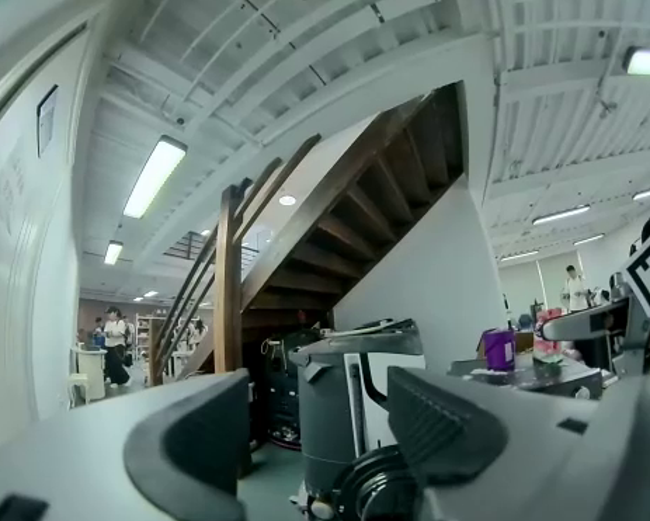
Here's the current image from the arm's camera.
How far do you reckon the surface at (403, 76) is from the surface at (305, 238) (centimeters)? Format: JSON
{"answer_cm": 111}
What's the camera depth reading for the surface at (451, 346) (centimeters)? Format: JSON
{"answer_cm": 180}
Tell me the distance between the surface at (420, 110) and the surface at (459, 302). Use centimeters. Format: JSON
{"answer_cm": 168}
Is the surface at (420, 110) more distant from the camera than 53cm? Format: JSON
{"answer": true}
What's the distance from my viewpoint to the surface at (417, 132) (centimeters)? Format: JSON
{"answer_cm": 134}
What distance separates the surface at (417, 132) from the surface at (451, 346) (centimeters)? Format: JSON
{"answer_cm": 189}
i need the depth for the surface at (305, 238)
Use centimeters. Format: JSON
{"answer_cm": 134}
